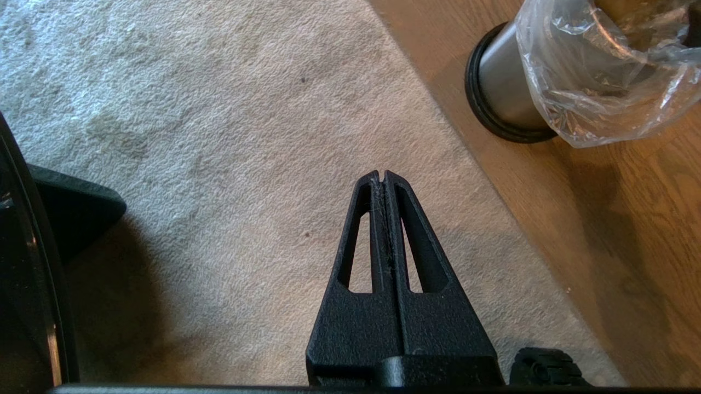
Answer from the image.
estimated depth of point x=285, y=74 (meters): 0.667
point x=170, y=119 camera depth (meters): 0.659
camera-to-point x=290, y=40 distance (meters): 0.670
